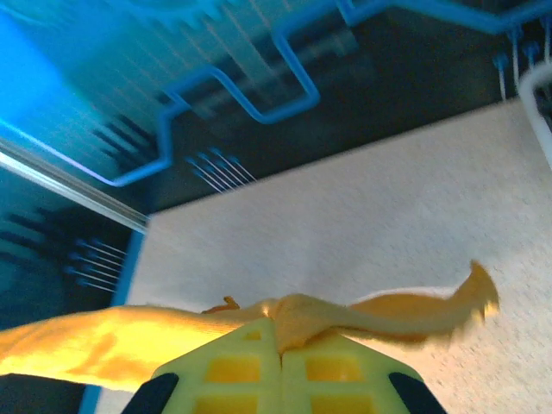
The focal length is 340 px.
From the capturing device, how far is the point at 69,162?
0.794 m

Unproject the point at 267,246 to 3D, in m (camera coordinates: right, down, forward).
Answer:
(-0.019, 0.072, 0.680)

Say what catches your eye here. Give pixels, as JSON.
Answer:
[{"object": "cloth", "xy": [336, 315]}]

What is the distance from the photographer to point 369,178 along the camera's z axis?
62.0cm

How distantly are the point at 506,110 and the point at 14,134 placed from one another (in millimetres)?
953

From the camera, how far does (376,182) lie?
23.97 inches

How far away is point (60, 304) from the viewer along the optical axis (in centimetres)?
79.6

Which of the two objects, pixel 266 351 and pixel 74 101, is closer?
pixel 266 351

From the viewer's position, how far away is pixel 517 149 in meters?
0.498

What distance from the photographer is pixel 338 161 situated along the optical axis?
0.679m

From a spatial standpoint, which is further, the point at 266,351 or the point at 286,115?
the point at 286,115

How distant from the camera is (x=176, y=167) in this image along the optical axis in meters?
0.779

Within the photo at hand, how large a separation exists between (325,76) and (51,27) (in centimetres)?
41.9

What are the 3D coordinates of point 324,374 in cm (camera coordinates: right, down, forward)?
(1.0, 3.5, 7.2)

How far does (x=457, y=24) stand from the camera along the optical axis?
445 millimetres

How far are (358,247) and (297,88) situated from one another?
0.285 m

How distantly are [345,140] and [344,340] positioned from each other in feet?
2.012
